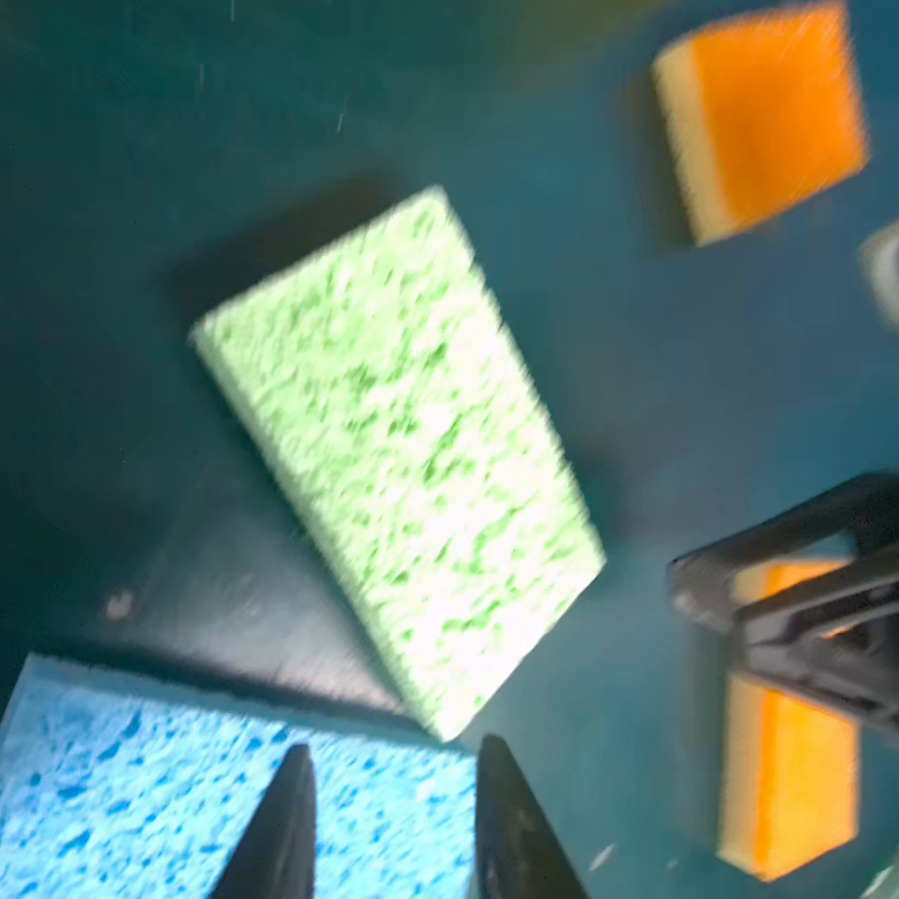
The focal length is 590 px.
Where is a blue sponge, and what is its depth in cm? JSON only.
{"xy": [126, 775], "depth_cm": 13.0}
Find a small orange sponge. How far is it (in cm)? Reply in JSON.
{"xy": [757, 86], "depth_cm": 23.1}
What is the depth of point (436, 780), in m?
0.17
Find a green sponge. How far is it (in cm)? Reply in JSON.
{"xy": [363, 358], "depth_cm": 13.8}
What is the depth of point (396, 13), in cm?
16.8
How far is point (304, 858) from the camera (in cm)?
7.7
